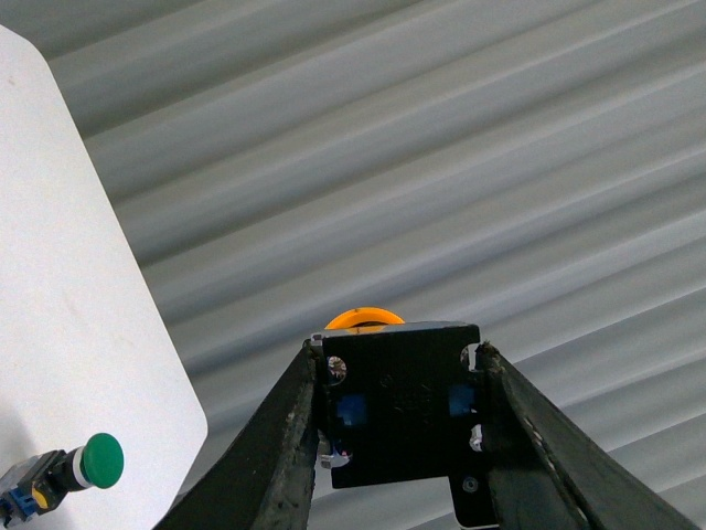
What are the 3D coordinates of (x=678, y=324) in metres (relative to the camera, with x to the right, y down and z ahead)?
(0.693, 0.111, 0.926)

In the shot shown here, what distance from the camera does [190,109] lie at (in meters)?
0.824

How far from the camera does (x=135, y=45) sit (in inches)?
31.46

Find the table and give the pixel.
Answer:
(66,277)

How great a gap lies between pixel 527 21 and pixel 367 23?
308 millimetres

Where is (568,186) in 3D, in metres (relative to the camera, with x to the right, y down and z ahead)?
(0.432, -0.171, 0.876)

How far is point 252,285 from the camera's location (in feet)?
2.847

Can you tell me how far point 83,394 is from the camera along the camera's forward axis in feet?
1.488

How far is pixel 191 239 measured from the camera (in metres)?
0.850

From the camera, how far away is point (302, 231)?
862mm

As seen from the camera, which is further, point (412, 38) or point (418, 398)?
point (412, 38)

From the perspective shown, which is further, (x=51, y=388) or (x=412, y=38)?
(x=412, y=38)

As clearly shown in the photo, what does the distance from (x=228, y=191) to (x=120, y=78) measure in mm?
279

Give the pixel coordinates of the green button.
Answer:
(86,463)

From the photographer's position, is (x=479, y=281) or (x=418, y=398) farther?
(x=479, y=281)

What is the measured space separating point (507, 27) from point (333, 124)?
0.383m

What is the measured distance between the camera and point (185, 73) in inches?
32.23

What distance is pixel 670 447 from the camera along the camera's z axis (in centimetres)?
93.6

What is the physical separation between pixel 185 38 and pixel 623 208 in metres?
0.917
